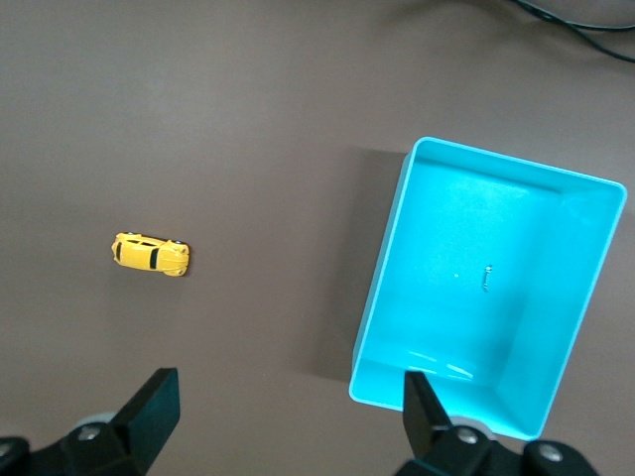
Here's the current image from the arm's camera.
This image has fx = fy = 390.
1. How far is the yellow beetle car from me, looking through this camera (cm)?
51.2
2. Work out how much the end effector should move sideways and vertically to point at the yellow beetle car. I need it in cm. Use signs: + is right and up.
[-22.6, +0.2]
